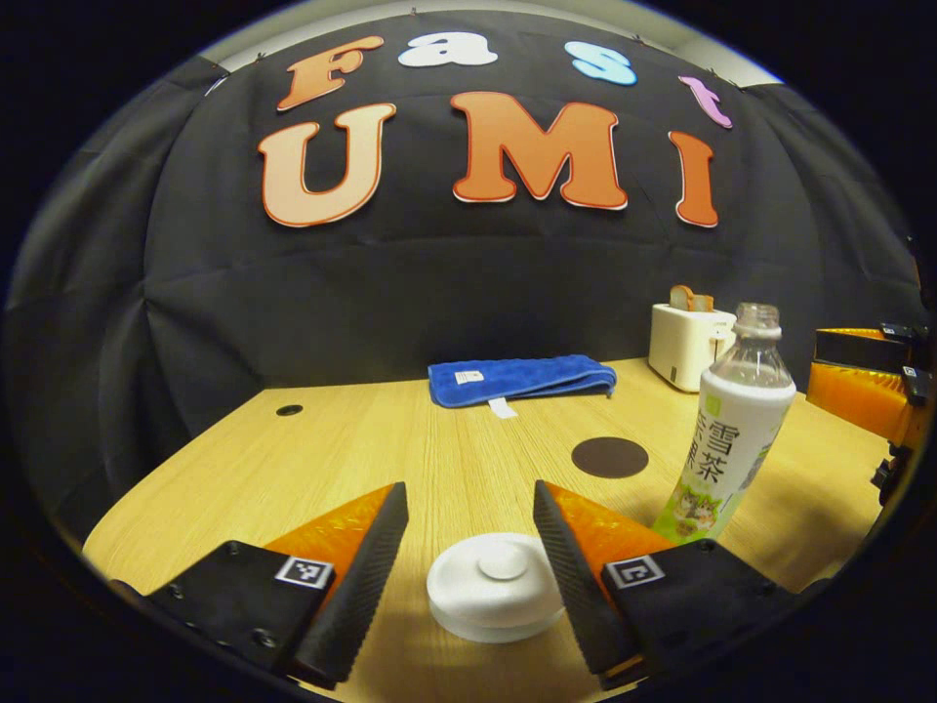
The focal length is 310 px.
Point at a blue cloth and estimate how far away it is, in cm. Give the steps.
Pixel: (564, 374)
Endpoints: (429, 387), (613, 370)
Size in the image = sqrt((613 - 429)^2 + (387 - 370)^2) = 185 px
Actual size: about 37.0 cm
Distance from the camera = focal length * actual size / size in the image = 310 * 37.0 / 185 = 62.0 cm
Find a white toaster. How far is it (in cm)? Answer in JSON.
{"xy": [689, 335], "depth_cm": 47.7}
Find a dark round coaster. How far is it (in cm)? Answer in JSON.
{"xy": [607, 457], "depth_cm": 35.5}
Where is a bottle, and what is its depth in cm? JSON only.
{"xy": [715, 484], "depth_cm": 13.4}
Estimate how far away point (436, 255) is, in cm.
60.8
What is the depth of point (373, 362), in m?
0.68
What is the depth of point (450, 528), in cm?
26.5
